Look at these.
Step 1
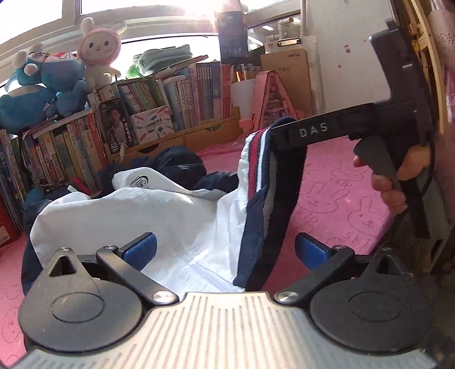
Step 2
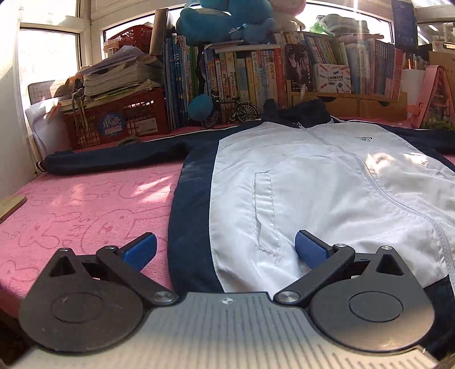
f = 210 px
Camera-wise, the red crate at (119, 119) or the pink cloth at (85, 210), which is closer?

The pink cloth.

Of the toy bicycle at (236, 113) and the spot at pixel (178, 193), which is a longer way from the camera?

The toy bicycle at (236, 113).

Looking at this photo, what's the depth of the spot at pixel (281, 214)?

About 16.4cm.

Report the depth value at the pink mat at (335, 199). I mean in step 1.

About 33.1cm.

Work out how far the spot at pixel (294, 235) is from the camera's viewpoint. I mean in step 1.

About 27.5cm.

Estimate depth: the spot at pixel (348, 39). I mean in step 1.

About 48.7cm.

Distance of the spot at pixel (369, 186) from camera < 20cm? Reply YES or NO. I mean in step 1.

NO.

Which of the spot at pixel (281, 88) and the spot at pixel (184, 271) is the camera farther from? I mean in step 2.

The spot at pixel (281, 88).

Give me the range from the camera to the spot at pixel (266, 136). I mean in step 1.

About 17.7cm.

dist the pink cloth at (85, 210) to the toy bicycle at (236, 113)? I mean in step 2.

About 48.4cm.

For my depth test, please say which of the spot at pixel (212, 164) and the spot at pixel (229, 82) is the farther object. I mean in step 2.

The spot at pixel (229, 82).

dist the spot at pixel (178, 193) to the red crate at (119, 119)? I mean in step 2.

About 48.9cm.

